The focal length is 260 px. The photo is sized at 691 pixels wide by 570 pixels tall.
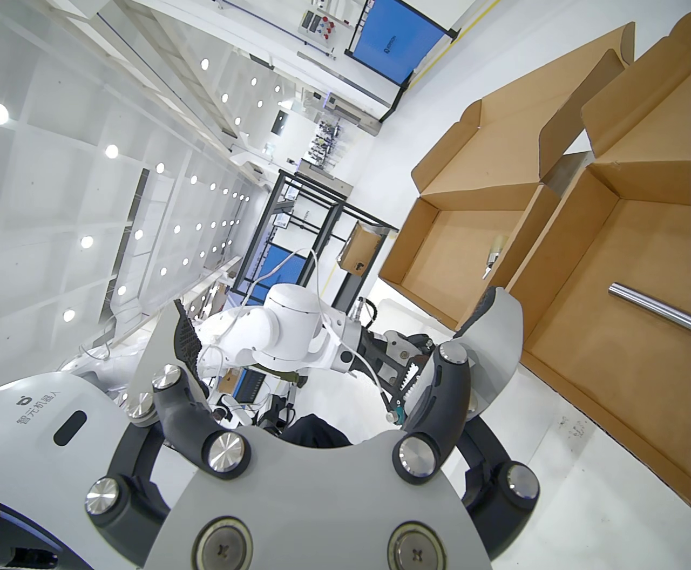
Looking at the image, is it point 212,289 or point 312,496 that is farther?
point 212,289

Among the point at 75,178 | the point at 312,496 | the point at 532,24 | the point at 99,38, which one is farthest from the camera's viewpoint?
the point at 75,178

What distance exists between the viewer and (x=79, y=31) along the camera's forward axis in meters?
2.450

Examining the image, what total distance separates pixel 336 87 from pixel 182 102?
7.582 ft

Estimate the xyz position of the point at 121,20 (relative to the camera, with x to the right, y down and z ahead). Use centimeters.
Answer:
(-245.2, -302.5, 276.6)

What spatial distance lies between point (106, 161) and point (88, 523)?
444.9 cm

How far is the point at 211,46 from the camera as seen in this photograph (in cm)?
396.3

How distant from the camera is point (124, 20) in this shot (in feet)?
9.194

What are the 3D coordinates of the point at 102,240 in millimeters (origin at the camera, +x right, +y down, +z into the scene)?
(-3335, -505, 3727)

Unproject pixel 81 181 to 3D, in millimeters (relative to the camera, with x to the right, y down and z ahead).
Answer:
(-3114, -1180, 3125)

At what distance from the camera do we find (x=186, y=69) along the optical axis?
12.616ft

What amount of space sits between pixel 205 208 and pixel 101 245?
229.8 centimetres

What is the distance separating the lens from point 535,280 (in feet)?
0.918

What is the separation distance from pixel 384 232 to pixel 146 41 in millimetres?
4382

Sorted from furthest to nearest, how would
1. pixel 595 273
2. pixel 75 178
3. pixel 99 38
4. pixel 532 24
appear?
pixel 75 178
pixel 99 38
pixel 532 24
pixel 595 273

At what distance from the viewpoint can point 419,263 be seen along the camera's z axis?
59.1cm

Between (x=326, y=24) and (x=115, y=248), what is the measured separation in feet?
14.660

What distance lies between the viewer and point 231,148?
5.517 m

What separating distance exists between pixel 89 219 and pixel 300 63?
3.639 meters

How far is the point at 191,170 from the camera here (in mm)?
4992

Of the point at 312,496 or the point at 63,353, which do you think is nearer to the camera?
the point at 312,496

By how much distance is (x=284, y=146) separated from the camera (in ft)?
17.809

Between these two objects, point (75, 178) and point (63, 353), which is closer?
point (75, 178)
